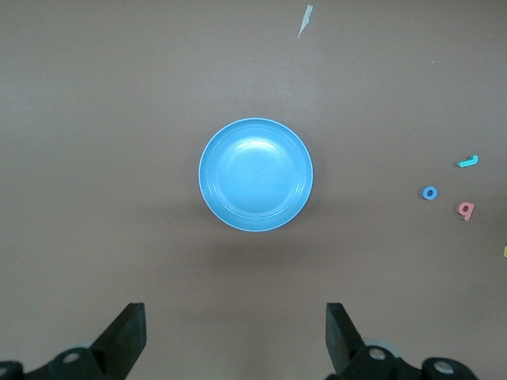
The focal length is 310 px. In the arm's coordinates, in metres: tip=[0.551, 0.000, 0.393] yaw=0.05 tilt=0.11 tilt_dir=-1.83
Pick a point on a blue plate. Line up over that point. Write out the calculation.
Blue plate: at (256, 169)
Spot straight below the gripper: (257, 185)
Offset right in the picture ≈ -0.003 m
Offset up in the picture ≈ 0.028 m
Picture right, in the arm's axes = (cos(yaw), sin(yaw)) = (cos(0.05), sin(0.05)) = (0.999, 0.050)
Picture up, in the arm's axes = (-sin(yaw), cos(yaw)) = (-0.050, 0.999)
Move = offset right × picture right + offset up × picture up = -0.003 × (0.999, 0.050) + 0.028 × (-0.050, 0.999) = (-0.004, 0.028) m
Target = tip + move = (0.551, 0.000) + (-0.004, 0.028) = (0.547, 0.028) m
Distance to move = √((-0.004)² + 0.028²) = 0.028 m
Lined up before moving (within 0.02 m)? 0.028 ≥ 0.02, so no
